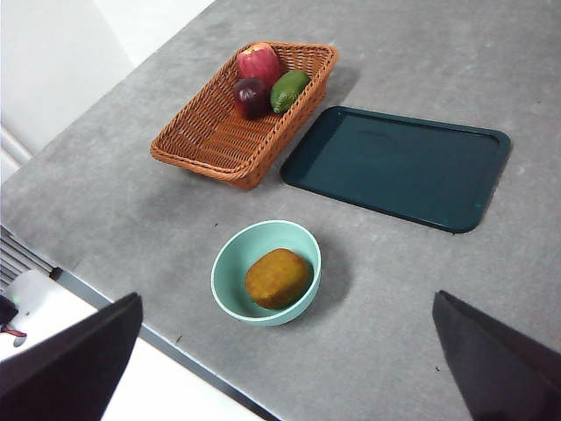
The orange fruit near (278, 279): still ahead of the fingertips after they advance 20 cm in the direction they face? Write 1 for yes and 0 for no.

1

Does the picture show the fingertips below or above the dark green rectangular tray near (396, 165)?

In the picture, the fingertips are below the dark green rectangular tray near (396, 165).

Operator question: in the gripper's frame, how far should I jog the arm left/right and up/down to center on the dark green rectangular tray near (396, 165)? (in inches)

The in-plane displacement from the gripper axis to the dark green rectangular tray near (396, 165) amounts to 5.6 in to the right and 2.4 in down.

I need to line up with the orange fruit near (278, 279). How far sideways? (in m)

0.010 m to the left to line up with the orange fruit near (278, 279).

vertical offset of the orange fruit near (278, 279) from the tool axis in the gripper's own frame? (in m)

The up/down offset of the orange fruit near (278, 279) from the tool axis, in the end effector's frame, is 0.144 m down.

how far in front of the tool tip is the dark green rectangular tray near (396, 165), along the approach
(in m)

The dark green rectangular tray near (396, 165): 0.398 m.

